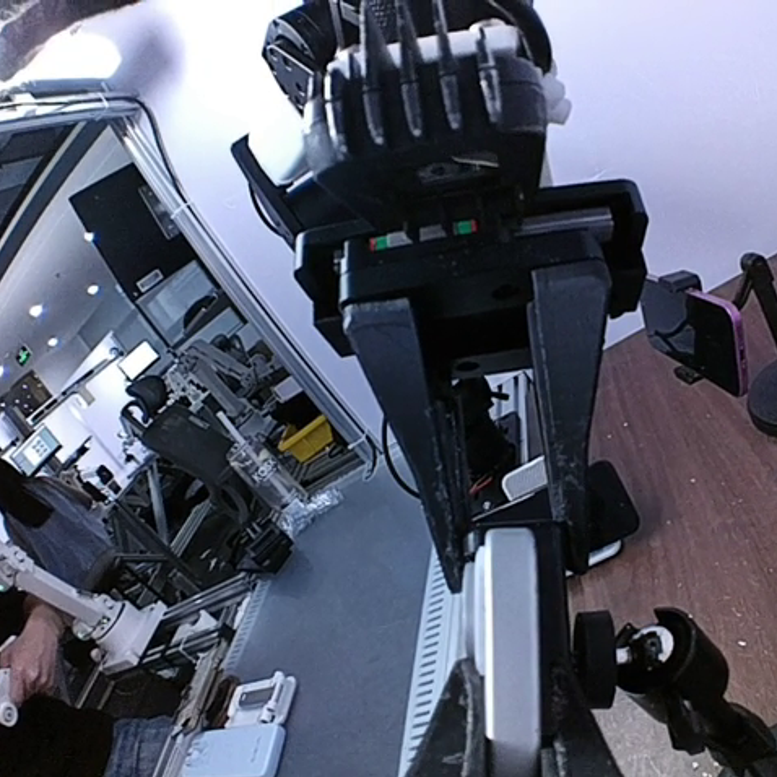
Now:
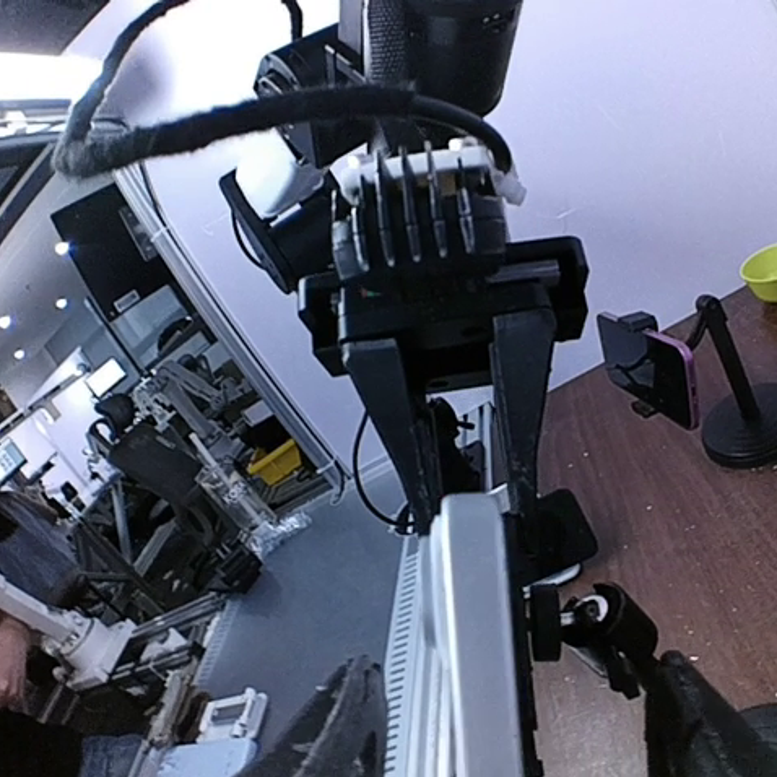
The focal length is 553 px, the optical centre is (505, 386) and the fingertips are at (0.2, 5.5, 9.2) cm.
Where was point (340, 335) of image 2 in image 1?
[341, 296]
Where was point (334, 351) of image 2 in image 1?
[338, 322]
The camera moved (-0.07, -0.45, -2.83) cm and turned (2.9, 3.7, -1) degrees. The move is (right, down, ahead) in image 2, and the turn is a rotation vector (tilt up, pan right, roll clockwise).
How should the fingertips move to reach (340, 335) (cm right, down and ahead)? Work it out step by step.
In image 1: (341, 296)
Lens distortion: small
Corrected for the turn = (341, 296) rotated by (-2.9, -3.7, 1) degrees = (304, 320)
Shift in x = 304 − 340 = -36 px
Pixels from centre = 304 − 505 = -201 px
Depth = (focal length × move right − pixels from centre × move ahead) ÷ shift = (553 × (-0.07) − (-201) × (-2.83)) ÷ (-36) = (-38.71 − 568.83) ÷ (-36) = -607.54 ÷ (-36) = 16.9 cm
Right of the camera ≈ -5.2 cm
Down from the camera ≈ -1.6 cm
From the fingertips = (right, down, depth) − fingertips = (-5.2, -1.6, 16.9) − (0.2, 5.5, 9.2) = (-5.4, -7.1, 7.7) cm
Between the fingers? no
